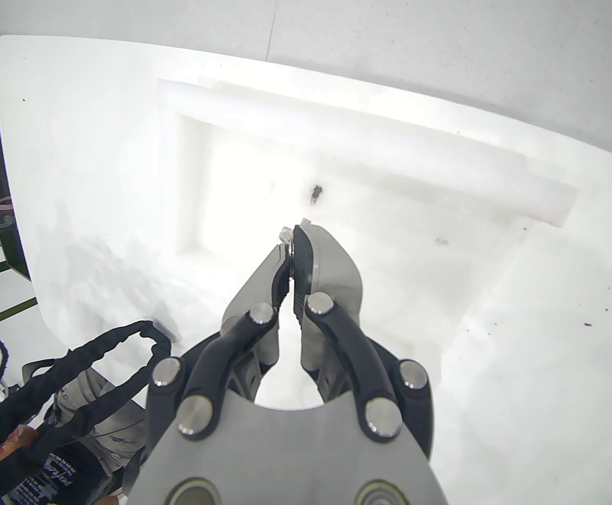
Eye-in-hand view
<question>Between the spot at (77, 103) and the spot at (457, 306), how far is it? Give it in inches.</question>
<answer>~17.1 inches</answer>
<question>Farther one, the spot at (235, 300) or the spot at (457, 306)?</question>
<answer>the spot at (457, 306)</answer>
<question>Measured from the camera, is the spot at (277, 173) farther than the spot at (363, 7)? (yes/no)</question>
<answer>no</answer>
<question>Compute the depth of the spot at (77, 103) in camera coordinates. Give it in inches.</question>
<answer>~10.1 inches</answer>
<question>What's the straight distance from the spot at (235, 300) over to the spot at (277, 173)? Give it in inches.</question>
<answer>~4.8 inches</answer>
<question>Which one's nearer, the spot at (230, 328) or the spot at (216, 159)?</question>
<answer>the spot at (230, 328)</answer>
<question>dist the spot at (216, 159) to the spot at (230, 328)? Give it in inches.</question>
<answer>~6.5 inches</answer>
